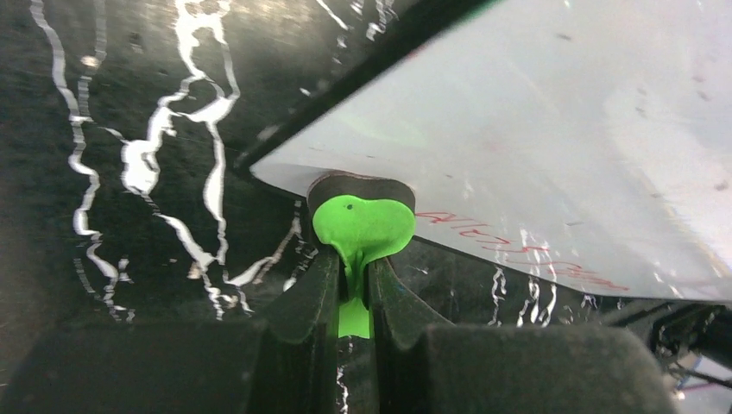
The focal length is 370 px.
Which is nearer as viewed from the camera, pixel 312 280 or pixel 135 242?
pixel 312 280

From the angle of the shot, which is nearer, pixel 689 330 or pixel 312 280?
pixel 312 280

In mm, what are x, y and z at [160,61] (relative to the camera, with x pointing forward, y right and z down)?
(132, -71, -54)

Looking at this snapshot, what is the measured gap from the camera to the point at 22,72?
118 mm

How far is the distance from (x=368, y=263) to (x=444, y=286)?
12.2 cm

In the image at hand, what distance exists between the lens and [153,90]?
0.134 metres

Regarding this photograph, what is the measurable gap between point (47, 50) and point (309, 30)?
0.089 meters

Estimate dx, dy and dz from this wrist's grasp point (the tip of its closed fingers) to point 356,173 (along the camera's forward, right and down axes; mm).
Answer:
(-26, 2, -30)

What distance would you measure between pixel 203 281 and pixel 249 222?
3.3 cm

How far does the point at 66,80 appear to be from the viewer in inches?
4.83

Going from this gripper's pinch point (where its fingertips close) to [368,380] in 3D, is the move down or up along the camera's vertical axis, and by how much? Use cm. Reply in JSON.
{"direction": "down", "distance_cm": 8.7}

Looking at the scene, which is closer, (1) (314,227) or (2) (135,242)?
(1) (314,227)

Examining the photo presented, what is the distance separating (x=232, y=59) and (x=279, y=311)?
0.346ft

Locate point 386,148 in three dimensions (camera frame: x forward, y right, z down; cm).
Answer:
(10.8, 0.8, -1.8)

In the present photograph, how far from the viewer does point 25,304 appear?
0.452ft

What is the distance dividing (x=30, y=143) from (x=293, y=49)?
0.098m

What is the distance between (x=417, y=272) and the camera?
21.9 cm

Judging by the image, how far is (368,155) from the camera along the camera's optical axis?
0.113 metres

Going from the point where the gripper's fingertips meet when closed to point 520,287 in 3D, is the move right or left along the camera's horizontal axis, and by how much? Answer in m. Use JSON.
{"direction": "right", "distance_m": 0.119}

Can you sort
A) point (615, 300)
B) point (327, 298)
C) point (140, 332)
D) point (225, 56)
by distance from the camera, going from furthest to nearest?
point (615, 300) → point (225, 56) → point (327, 298) → point (140, 332)

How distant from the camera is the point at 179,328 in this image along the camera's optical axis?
0.110ft

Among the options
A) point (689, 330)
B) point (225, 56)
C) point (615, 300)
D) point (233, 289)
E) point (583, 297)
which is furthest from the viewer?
point (689, 330)

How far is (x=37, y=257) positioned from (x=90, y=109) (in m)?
0.058

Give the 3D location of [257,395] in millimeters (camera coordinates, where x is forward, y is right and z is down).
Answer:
(40, -11, 20)

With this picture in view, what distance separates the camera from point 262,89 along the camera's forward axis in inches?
5.93

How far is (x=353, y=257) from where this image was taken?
12.8cm

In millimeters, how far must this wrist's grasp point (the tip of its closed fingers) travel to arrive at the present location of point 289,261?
44
